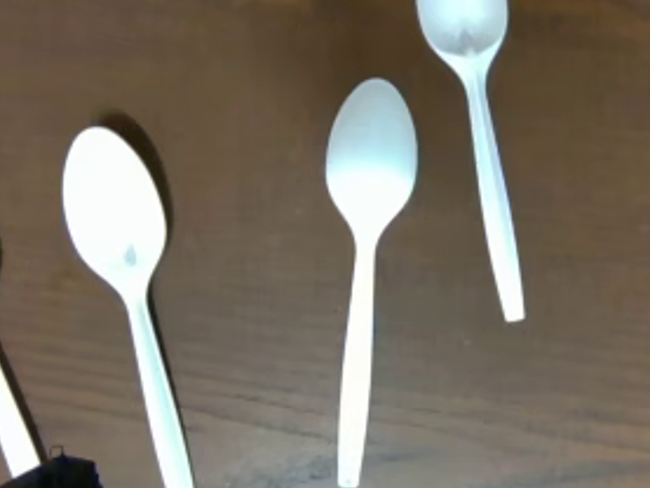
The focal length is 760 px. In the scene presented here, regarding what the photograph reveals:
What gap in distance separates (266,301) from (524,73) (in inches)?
5.70

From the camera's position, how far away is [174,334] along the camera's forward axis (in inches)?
12.91

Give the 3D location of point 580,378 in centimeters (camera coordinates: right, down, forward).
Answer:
(10.8, 5.7, 31.0)

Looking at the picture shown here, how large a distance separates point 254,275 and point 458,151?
10.0 centimetres

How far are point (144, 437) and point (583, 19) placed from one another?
9.99 inches

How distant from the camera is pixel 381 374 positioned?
319mm

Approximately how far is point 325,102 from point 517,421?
156 millimetres

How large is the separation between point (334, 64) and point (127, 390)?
0.16m

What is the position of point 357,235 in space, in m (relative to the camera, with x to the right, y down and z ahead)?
(0.015, -0.003, 0.320)

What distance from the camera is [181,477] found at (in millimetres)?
325

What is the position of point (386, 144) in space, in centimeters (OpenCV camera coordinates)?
(2.6, -4.1, 31.6)

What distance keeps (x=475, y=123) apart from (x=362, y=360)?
11.0 centimetres

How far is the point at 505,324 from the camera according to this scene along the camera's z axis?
314mm

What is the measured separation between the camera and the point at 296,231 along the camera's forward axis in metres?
0.32

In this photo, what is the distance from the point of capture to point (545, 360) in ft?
1.02

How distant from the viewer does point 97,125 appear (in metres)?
0.33

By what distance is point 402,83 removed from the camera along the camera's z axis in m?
0.32

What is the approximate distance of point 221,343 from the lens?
326 mm
